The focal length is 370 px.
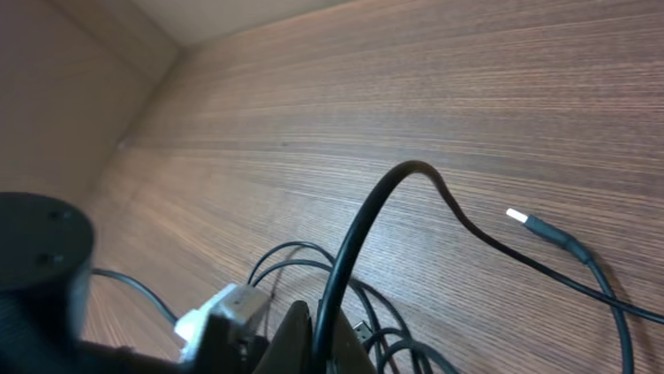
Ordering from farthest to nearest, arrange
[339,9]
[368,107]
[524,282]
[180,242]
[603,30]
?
[339,9] > [180,242] > [368,107] > [603,30] > [524,282]

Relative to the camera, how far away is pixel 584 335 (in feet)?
0.624

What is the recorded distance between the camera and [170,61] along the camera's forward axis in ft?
2.770

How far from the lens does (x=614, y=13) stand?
266mm

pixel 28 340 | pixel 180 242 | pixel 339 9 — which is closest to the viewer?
pixel 28 340

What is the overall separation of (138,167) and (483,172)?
60.8 cm

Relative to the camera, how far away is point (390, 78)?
0.372 m

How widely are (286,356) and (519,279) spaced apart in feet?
0.639

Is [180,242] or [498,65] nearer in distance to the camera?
[498,65]

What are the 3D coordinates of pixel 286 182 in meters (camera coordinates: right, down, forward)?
(-0.047, -0.005, 0.388)

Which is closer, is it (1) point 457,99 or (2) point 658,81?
(2) point 658,81

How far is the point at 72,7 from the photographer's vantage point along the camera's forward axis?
2.327 feet

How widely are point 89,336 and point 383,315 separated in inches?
16.88

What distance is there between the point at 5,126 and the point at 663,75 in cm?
92.4

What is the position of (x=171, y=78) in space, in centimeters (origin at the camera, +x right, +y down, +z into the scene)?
(-35.4, -23.9, 80.5)

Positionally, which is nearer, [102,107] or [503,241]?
[503,241]

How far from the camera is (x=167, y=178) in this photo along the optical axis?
1.854 ft

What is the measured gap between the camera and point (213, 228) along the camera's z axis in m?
0.426

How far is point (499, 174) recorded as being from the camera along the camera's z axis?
0.845 ft

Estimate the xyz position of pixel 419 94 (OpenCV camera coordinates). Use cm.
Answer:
(7.9, -8.3, 33.8)

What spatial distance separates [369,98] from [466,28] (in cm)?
10.9

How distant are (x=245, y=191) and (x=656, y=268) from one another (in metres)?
0.352

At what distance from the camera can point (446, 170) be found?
0.283m
